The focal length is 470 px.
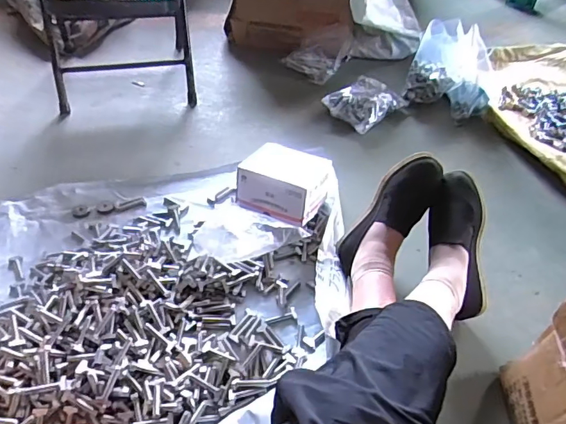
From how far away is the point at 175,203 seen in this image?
3.153 ft

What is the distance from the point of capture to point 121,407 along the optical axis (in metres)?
0.661

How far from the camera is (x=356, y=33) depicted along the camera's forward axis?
1.388 m

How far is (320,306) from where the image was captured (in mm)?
720

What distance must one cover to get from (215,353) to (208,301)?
3.58 inches

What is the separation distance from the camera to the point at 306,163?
94.2 cm

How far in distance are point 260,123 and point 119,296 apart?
1.950 ft

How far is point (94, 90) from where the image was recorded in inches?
48.77

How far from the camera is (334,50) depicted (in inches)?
54.34

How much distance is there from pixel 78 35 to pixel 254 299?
1021 mm

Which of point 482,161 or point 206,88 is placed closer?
point 482,161

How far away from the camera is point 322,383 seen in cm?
43.7

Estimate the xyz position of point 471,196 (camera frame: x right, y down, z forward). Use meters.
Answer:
(0.309, -0.025, 0.769)

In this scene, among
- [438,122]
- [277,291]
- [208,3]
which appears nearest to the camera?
[277,291]

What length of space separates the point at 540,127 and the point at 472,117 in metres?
0.170

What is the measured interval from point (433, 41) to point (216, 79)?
58.5 centimetres

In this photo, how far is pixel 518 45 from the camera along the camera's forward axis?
1.501 m

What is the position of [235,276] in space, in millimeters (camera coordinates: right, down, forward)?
(-81, 110, 805)

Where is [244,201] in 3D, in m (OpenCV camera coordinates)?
(-0.075, -0.021, 0.918)

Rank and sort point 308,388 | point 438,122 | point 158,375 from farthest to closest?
point 438,122 → point 158,375 → point 308,388

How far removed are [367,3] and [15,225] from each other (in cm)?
96.9

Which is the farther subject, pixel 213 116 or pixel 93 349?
pixel 213 116

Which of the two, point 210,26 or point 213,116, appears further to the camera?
point 210,26
